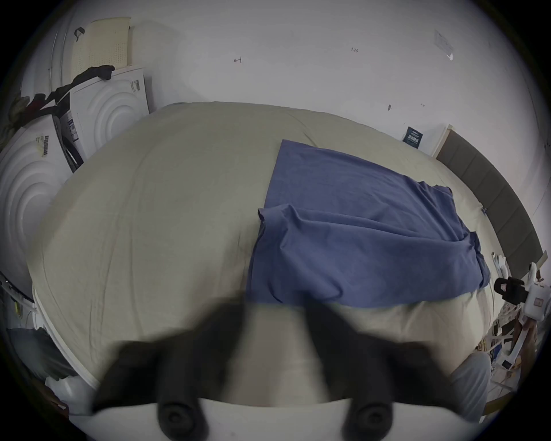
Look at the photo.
- In the actual world, the surface at x=323, y=208 is how far from the surface at x=213, y=225? Round it.
- Roughly 6 inches.
- What's the depth to the surface at x=323, y=208? Round it.
- Roughly 10 inches.
- Can you tell me whether the surface at x=238, y=190 or the surface at x=142, y=241 is closer to the camera?
- The surface at x=142, y=241.
- How much distance separates the camera from the surface at x=221, y=121? Round it.
- Roughly 18 inches.
